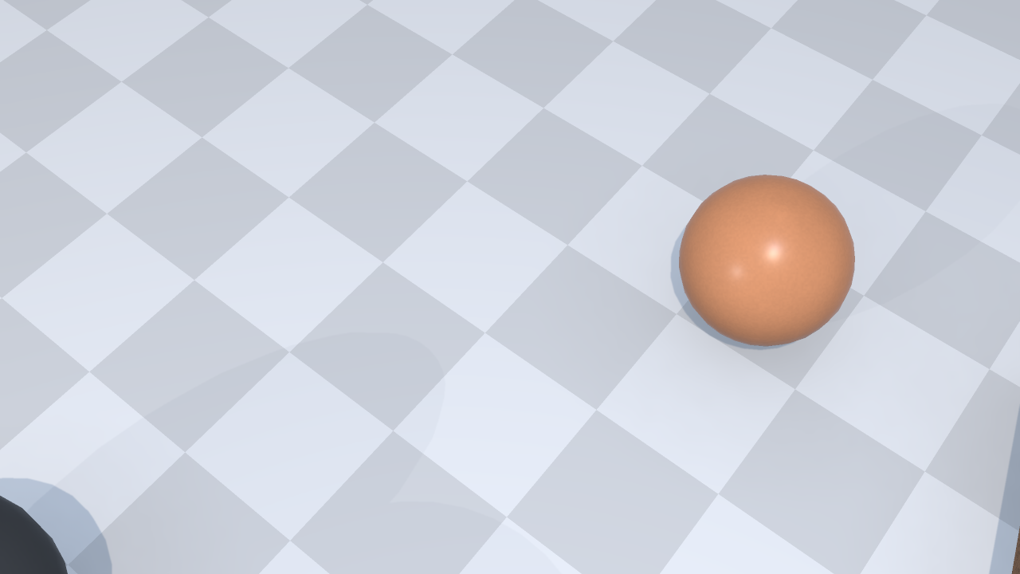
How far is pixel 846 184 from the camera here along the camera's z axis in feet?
1.028

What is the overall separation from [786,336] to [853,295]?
0.041 metres

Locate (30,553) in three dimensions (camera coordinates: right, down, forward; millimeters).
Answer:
(-94, 52, 213)

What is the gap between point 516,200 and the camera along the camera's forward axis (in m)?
0.310

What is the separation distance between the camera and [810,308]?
0.256 meters

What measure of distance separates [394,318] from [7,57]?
0.522 ft

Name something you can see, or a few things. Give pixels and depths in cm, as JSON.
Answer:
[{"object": "ball", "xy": [766, 260], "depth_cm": 25.2}]

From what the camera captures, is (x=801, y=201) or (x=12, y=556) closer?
(x=12, y=556)

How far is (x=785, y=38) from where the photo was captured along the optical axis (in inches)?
13.61

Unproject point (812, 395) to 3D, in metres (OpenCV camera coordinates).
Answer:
(0.077, 0.028, 0.276)

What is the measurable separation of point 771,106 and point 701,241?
87 millimetres

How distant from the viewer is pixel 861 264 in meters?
0.298

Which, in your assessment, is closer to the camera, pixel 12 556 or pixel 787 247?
pixel 12 556

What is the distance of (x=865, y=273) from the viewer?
0.297 meters

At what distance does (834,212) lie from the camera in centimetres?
26.1

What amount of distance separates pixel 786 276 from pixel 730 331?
0.022 m

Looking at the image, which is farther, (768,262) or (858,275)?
(858,275)

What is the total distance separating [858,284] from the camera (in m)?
0.295
